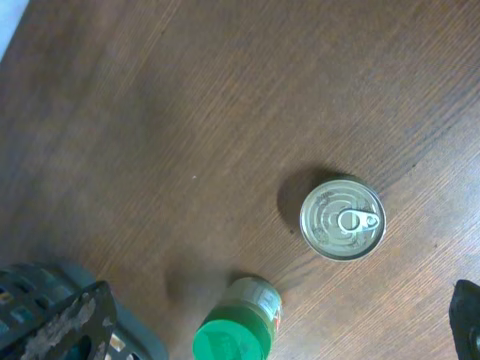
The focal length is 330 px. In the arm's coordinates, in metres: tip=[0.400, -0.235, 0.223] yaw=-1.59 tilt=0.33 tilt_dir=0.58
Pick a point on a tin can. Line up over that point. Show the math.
Tin can: at (342, 216)
Spot straight below the gripper: (328, 184)
Error right in the picture: about 0.013 m
Error up in the picture: about -0.029 m
Picture right, in the arm's axes = (cos(yaw), sin(yaw)) = (cos(-1.59), sin(-1.59)) = (-0.019, -1.000)
Picture up, in the arm's axes = (-sin(yaw), cos(yaw)) = (1.000, -0.019)
Move = error right * picture right + error up * picture up = 0.013 * (-0.019, -1.000) + (-0.029) * (1.000, -0.019) = (-0.029, -0.012) m
Target = tip + move = (0.400, -0.235) + (-0.029, -0.012) = (0.371, -0.247) m
Distance to move = sqrt((-0.029)^2 + (-0.012)^2) = 0.031 m
Lined up already (within 0.02 m)? 0.031 >= 0.02, so no
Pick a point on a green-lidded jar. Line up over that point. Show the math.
Green-lidded jar: at (235, 334)
Spot straight below the gripper: (328, 184)
Error right in the picture: about -0.072 m
Error up in the picture: about -0.124 m
Picture right, in the arm's axes = (cos(yaw), sin(yaw)) = (cos(-1.59), sin(-1.59)) = (-0.019, -1.000)
Picture up, in the arm's axes = (-sin(yaw), cos(yaw)) = (1.000, -0.019)
Move = error right * picture right + error up * picture up = -0.072 * (-0.019, -1.000) + (-0.124) * (1.000, -0.019) = (-0.123, 0.074) m
Target = tip + move = (0.400, -0.235) + (-0.123, 0.074) = (0.277, -0.161) m
Distance to move = sqrt((-0.123)^2 + 0.074^2) = 0.144 m
Lined up already (within 0.02 m)? 0.144 >= 0.02, so no
